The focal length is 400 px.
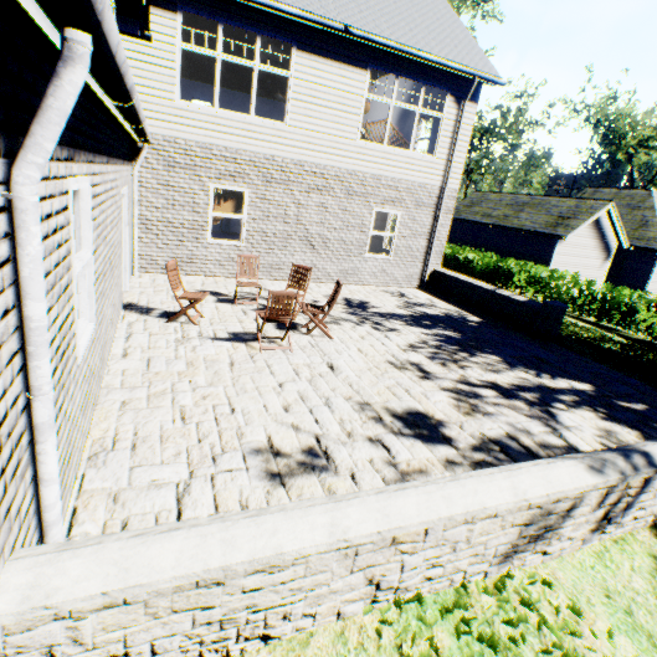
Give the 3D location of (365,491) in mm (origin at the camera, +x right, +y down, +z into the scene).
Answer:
(267, 1158, 2843)

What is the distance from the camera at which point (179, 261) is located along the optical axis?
11.1 metres

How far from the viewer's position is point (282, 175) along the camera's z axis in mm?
11260

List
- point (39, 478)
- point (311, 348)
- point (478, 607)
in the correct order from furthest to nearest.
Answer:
1. point (311, 348)
2. point (478, 607)
3. point (39, 478)

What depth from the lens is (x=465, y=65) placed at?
1185 cm

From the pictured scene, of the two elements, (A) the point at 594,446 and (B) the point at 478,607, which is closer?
(B) the point at 478,607

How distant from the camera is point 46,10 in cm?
151

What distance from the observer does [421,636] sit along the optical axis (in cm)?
275

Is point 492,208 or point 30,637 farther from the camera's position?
point 492,208

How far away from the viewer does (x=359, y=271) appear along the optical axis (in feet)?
43.4

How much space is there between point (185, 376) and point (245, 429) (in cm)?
152

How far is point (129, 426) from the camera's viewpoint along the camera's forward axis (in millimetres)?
4433

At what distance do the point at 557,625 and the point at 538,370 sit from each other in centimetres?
585

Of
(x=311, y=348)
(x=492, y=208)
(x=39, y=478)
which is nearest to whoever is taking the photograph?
(x=39, y=478)

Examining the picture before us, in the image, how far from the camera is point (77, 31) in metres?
1.67

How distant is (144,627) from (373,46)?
12.9 m

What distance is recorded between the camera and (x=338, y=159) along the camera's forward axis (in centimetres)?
1167

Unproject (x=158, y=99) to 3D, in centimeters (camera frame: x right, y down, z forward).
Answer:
(-413, -555, 959)

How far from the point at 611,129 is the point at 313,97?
53.1 m

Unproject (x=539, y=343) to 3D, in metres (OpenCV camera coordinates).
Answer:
(5.29, 0.37, 9.92)

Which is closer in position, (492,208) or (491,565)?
(491,565)

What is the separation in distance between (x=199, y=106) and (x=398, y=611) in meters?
11.1

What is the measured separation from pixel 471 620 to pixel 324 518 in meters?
1.48
